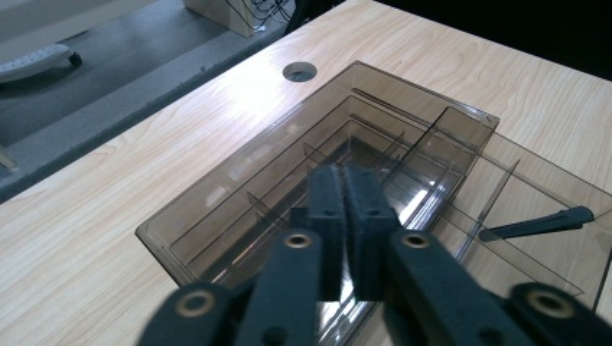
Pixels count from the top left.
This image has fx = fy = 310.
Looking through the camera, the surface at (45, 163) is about 109.5 centimetres away.
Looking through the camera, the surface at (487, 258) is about 27.5 centimetres away.
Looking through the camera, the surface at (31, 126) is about 121.4 centimetres away.
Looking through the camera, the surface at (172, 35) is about 157.8 centimetres away.
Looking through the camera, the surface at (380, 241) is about 7.8 centimetres away.
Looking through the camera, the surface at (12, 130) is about 120.4 centimetres away.
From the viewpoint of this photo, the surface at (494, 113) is 38.7 centimetres away.
